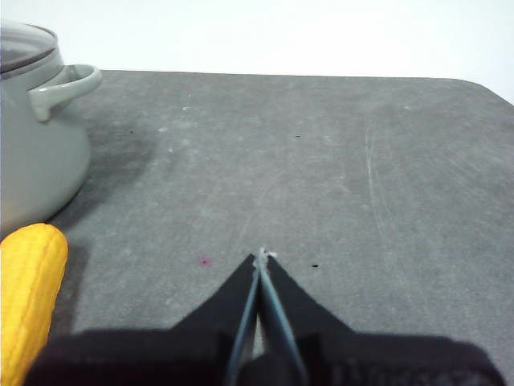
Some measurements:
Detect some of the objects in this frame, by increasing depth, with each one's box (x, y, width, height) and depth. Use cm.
yellow corn cob: [0, 224, 67, 162]; 24.2 cm
gray pot: [0, 20, 101, 216]; 29.0 cm

